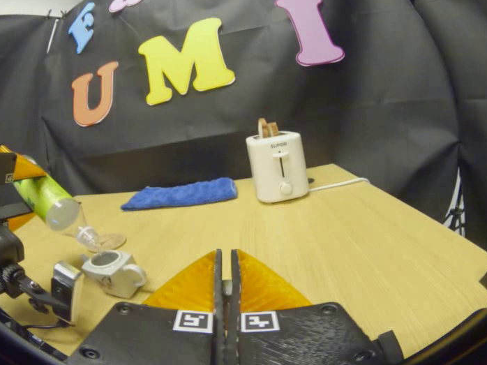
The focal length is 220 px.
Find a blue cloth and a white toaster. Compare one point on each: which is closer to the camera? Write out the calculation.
Blue cloth: pixel (181, 193), depth ≈ 65.3 cm
White toaster: pixel (278, 165), depth ≈ 47.3 cm
Depths: 47.3 < 65.3
Closer to the camera: white toaster
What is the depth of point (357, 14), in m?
0.50
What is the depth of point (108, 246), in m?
0.36
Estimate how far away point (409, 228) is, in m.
0.23
